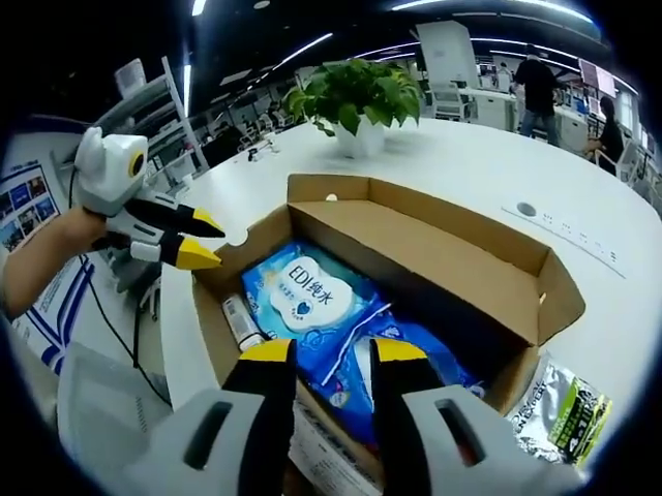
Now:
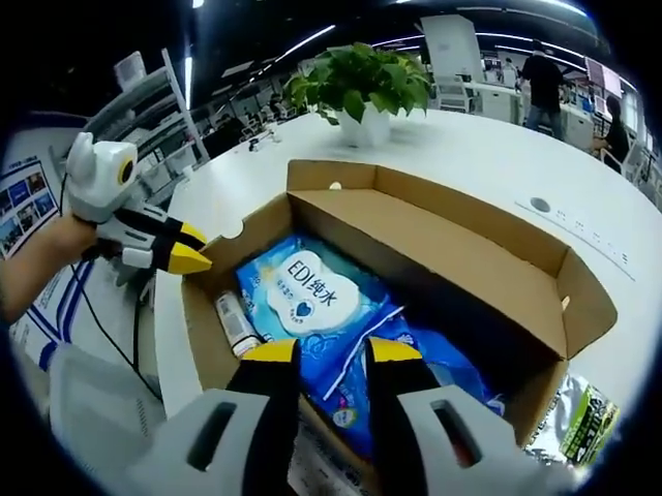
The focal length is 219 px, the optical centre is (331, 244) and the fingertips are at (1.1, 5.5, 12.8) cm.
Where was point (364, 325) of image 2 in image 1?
[356, 319]
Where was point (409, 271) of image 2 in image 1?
[398, 275]
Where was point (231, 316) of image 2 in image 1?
[237, 316]
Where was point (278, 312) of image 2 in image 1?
[281, 311]
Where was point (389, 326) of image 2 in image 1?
[378, 320]
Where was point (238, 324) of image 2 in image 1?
[244, 323]
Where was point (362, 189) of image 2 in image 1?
[357, 200]
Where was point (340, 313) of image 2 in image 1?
[336, 311]
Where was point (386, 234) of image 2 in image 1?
[377, 241]
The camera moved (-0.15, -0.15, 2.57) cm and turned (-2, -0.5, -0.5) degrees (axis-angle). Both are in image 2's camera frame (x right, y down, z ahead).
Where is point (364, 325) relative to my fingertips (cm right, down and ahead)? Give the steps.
Same point in image 1: (356, 319)
Lens distortion: small
Without the rotation = (356, 319) rotated by (2, 0.5, 0.5) degrees = (357, 311)
Shift in y = 311 - 325 = -14 px
Pixels from centre = 311 - 244 = 67 px
Depth = (focal length * move down - pixels from centre * move ahead) / shift = (219 * (-0.15) - 67 * 2.57) / (-14) = (-32.85 - 172.19) / (-14) = -205.04 / (-14) = 14.6 cm
Right of the camera ~ 2.4 cm
Down from the camera ~ 5.7 cm
Offset = (right, down, depth) - fingertips = (2.4, 5.7, 14.6) - (1.1, 5.5, 12.8) = (1.3, 0.2, 1.8) cm
If I closed now, would that point be between the fingertips? no
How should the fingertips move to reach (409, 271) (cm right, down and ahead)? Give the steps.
Same point in image 1: (398, 275)
Lens distortion: too large to triangulate
Estimated depth ~ 13.6 cm
Right of the camera ~ 5.1 cm
Down from the camera ~ 1.8 cm
Offset = (right, down, depth) - fingertips = (5.1, 1.8, 13.6) - (1.1, 5.5, 12.8) = (4.0, -3.7, 0.8) cm
If I closed now, would that point be between the fingertips? no
